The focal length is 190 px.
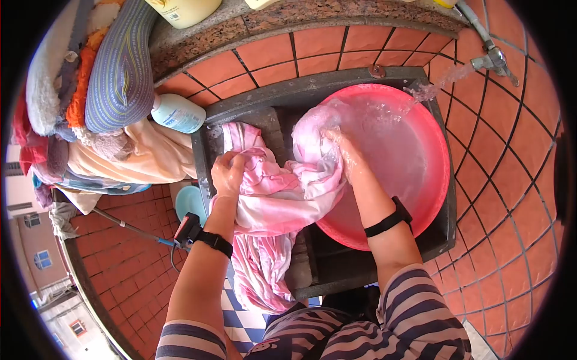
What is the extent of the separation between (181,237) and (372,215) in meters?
0.35

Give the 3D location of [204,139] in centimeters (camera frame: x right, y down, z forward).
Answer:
(-22.0, -10.7, 44.9)

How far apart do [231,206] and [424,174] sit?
0.55 meters

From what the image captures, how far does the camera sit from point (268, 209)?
34.3 cm

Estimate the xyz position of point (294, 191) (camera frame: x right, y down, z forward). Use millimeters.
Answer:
(16, 24, 380)

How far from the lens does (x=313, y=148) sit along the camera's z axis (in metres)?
0.37

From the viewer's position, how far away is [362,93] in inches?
16.15

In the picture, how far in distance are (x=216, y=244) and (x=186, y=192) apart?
3.346ft

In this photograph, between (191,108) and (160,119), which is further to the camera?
(191,108)

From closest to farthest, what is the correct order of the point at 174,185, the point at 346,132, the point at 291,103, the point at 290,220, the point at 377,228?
the point at 377,228 < the point at 290,220 < the point at 346,132 < the point at 291,103 < the point at 174,185

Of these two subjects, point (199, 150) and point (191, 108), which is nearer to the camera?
point (191, 108)

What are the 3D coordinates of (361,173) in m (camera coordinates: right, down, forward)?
(0.145, -0.012, 0.338)

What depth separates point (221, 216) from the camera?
12.72 inches

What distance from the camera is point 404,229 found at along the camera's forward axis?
275 mm

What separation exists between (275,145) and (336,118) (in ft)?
0.56

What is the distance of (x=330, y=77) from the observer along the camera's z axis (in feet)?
1.30

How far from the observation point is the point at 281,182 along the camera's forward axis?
371 millimetres

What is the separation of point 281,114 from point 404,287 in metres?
0.51

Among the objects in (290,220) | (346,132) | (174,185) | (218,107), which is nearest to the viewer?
(290,220)

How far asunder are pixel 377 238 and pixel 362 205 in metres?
0.07

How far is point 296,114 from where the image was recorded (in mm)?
521

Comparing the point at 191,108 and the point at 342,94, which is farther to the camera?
the point at 342,94

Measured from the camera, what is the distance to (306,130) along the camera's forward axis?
376 mm
